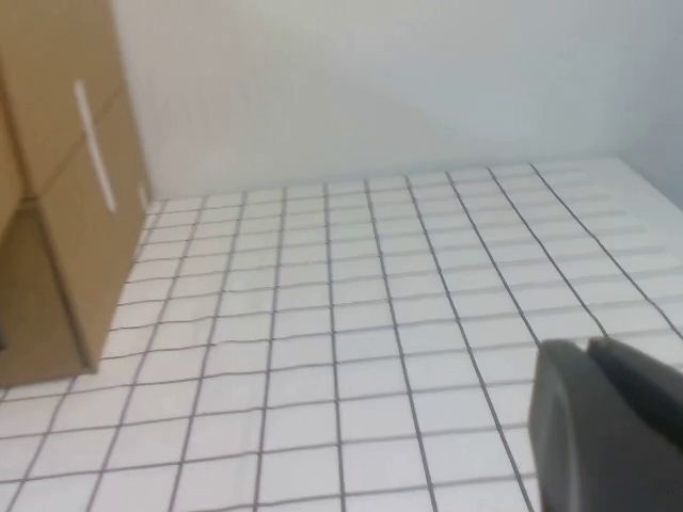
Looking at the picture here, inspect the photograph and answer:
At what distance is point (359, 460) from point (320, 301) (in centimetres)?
18.1

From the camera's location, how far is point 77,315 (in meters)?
0.454

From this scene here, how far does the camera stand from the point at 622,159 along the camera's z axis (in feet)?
2.493

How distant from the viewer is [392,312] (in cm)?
50.9

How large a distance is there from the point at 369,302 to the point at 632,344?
0.634 ft

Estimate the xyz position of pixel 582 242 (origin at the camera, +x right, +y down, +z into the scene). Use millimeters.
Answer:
(222, -18, 577)

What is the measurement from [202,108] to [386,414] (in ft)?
1.474

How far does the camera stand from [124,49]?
26.96 inches

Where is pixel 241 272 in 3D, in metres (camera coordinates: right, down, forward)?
(-0.084, 0.009, 0.592)

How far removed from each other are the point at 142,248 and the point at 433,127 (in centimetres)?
34.8

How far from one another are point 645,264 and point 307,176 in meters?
0.380

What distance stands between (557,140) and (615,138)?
0.065 m

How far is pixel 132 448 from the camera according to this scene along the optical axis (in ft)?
1.322

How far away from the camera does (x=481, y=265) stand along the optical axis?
55.9 cm

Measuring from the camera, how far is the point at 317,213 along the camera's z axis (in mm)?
693

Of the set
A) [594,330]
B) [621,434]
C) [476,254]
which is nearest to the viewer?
[621,434]

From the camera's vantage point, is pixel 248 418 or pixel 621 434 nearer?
pixel 621 434

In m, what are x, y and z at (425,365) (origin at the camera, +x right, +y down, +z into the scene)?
(0.064, 0.071, 0.445)

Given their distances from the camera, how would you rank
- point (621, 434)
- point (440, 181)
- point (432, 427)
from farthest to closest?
1. point (440, 181)
2. point (432, 427)
3. point (621, 434)

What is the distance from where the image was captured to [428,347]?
1.516 feet

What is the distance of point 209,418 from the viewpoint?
1.377 feet

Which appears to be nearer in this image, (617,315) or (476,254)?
(617,315)
